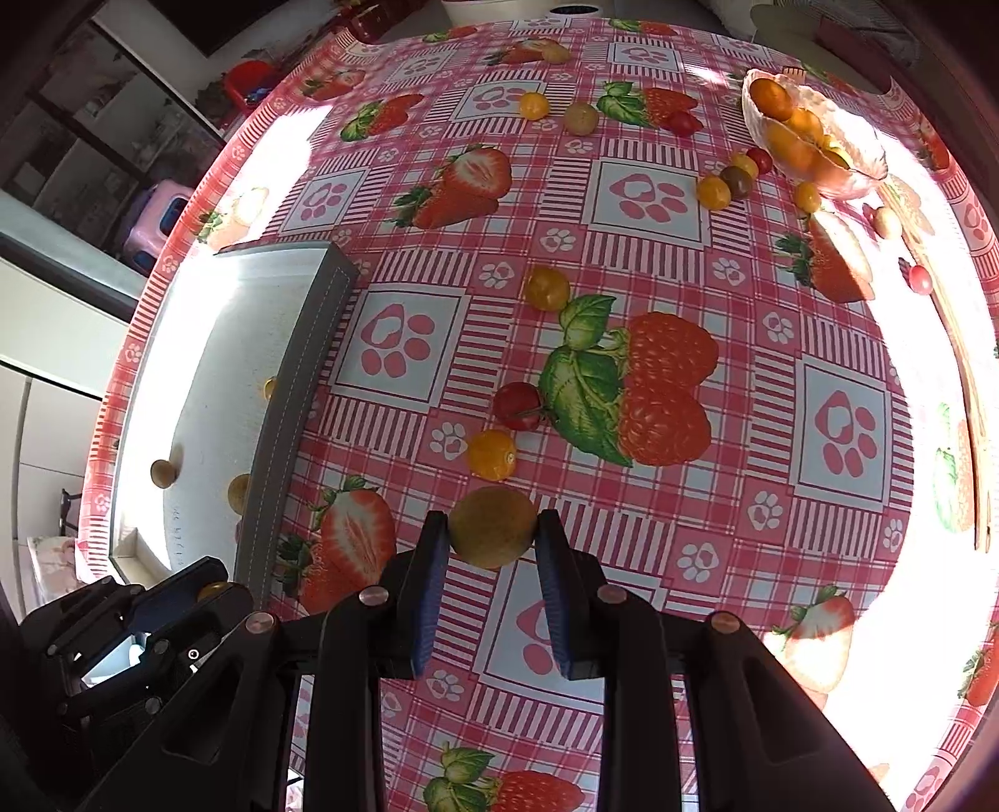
(1) In the real world, how wide is the red cherry tomato @ column 518, row 407 in cm? Leave out the unit.
Solution: 2.2
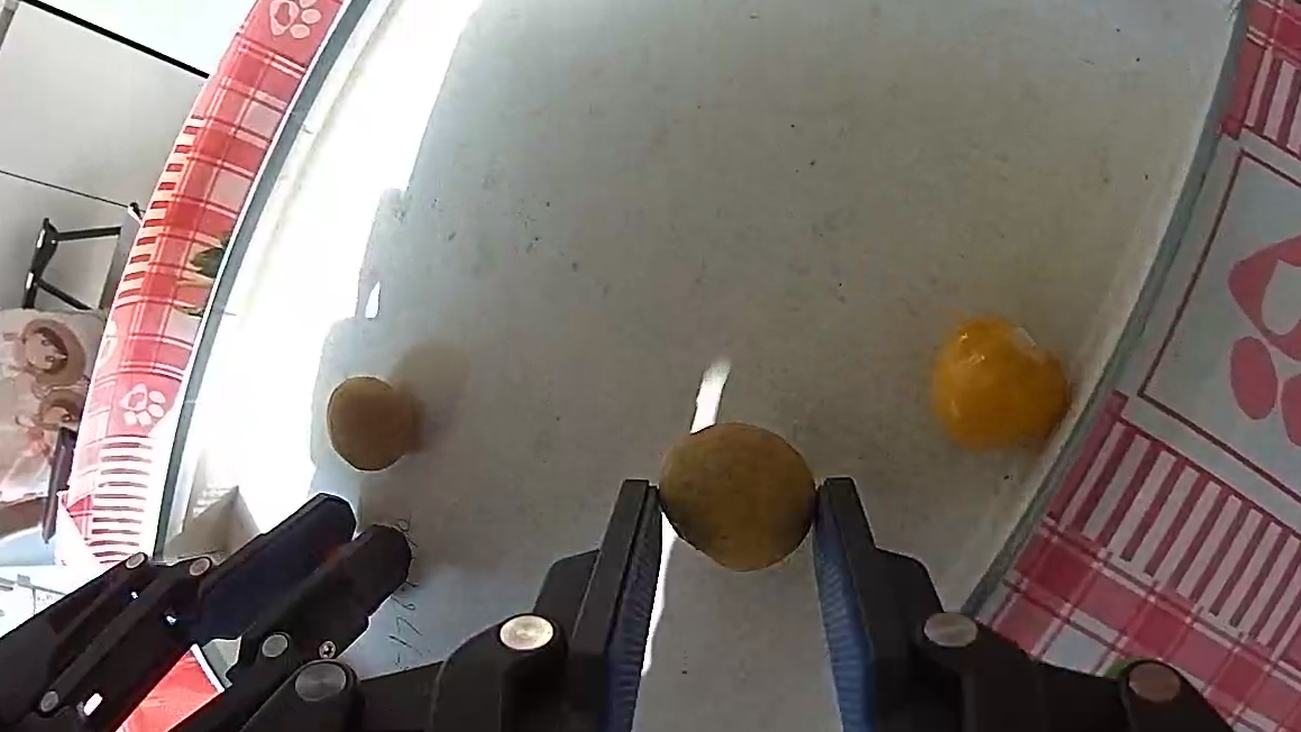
(2) In the real world, how wide is the yellow-green round fruit @ column 734, row 486 in cm? Leave out the unit.
Solution: 2.7
